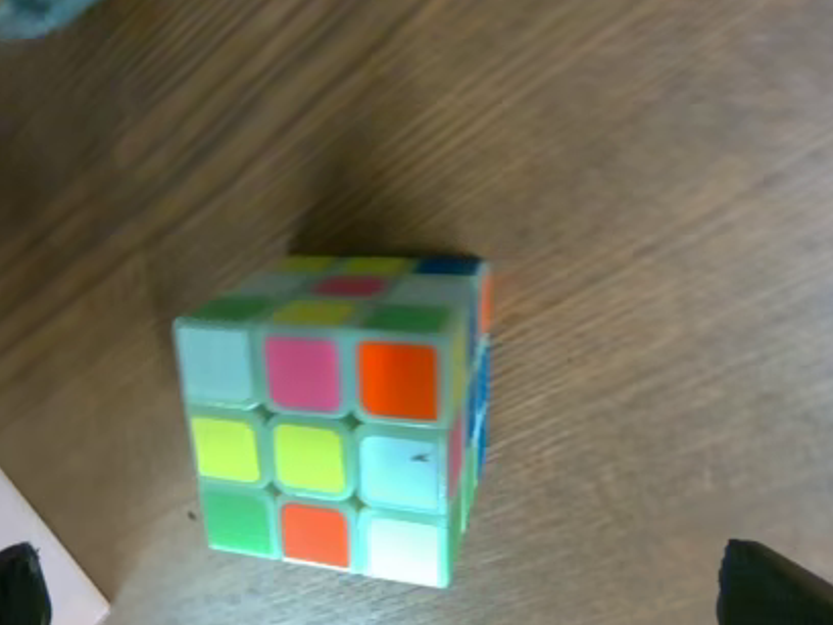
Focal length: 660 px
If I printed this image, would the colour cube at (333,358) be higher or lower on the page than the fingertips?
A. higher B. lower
A. higher
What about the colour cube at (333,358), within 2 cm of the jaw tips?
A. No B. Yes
A. No
